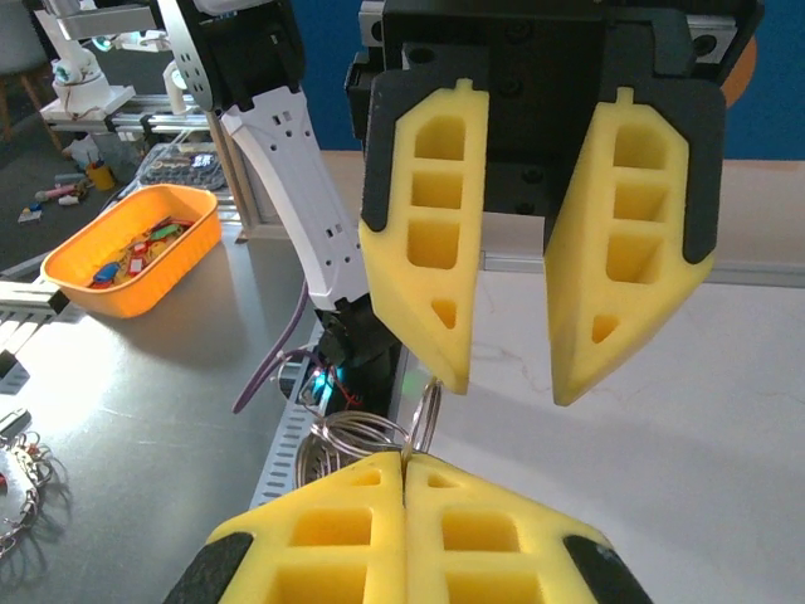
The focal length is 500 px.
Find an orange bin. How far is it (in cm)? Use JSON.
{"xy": [73, 263], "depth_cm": 70.5}
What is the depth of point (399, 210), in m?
0.105
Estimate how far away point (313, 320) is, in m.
0.662
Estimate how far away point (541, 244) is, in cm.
79.2
